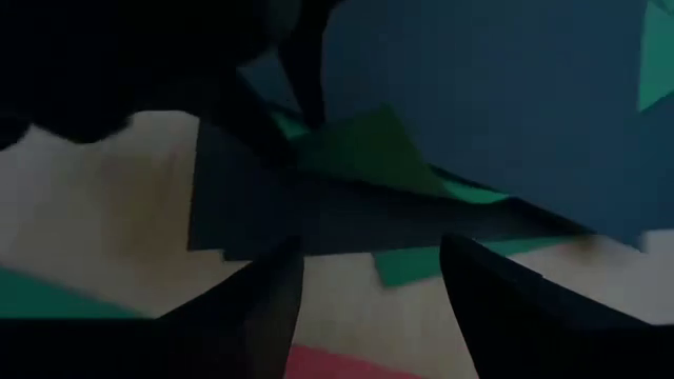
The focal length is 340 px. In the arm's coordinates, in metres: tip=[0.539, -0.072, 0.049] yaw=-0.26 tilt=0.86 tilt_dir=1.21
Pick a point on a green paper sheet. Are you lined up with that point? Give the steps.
Green paper sheet: at (656, 77)
Spot straight below the gripper: (350, 280)
Gap right in the picture ≈ 0.198 m
Gap up in the picture ≈ 0.130 m
Picture right, in the arm's axes = (cos(yaw), sin(yaw)) = (cos(-0.26), sin(-0.26)) = (0.966, -0.257)
Picture up, in the arm's axes = (-sin(yaw), cos(yaw)) = (0.257, 0.966)
Move = gap right × picture right + gap up × picture up = 0.198 × (0.966, -0.257) + 0.130 × (0.257, 0.966) = (0.225, 0.075) m
Target = tip + move = (0.539, -0.072) + (0.225, 0.075) = (0.764, 0.003) m
Distance to move = √(0.225² + 0.075²) = 0.237 m
Lined up (within 0.02 m)? 0.237 ≥ 0.02, so no
